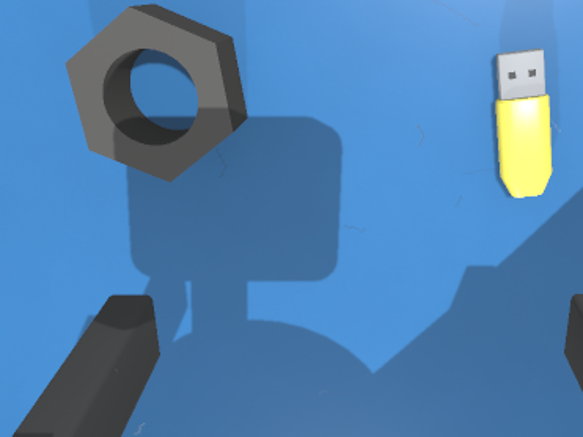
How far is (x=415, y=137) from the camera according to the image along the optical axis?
0.668ft

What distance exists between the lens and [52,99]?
0.705 feet

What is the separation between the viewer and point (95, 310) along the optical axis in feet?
0.771

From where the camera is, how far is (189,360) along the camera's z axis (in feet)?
0.775

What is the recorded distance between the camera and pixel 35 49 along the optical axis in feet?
0.692

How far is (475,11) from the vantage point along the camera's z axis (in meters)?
0.191

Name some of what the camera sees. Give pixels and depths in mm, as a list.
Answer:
- nut [117,102]: 200 mm
- plug [524,123]: 190 mm

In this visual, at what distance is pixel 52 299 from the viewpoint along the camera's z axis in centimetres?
23.6
